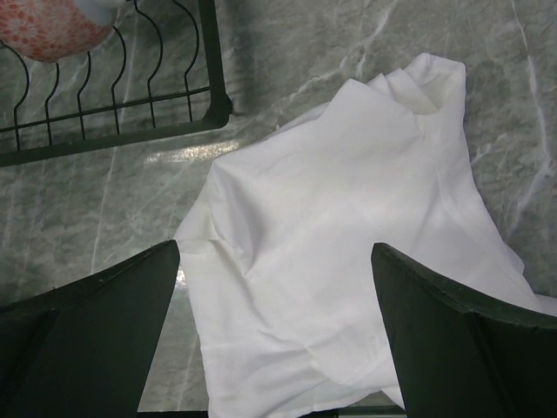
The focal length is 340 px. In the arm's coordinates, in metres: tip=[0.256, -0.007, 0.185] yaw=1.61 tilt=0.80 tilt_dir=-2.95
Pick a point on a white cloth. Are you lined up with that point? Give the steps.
White cloth: pixel (285, 222)
Spot straight below the gripper: (308, 212)
Error right in the picture ≈ -0.021 m
Error up in the picture ≈ -0.010 m
Picture right, in the arm's axes = (cos(yaw), sin(yaw)) = (cos(1.61), sin(1.61)) = (-0.039, 0.999)
Picture up, in the arm's axes = (-sin(yaw), cos(yaw)) = (-0.999, -0.039)
Move = error right × picture right + error up × picture up = -0.021 × (-0.039, 0.999) + (-0.010) × (-0.999, -0.039) = (0.011, -0.021) m
Target = tip + move = (0.256, -0.007) + (0.011, -0.021) = (0.267, -0.028) m
Distance to move = √(0.011² + (-0.021)²) = 0.024 m
Lined up (within 0.02 m)? 0.024 ≥ 0.02, so no
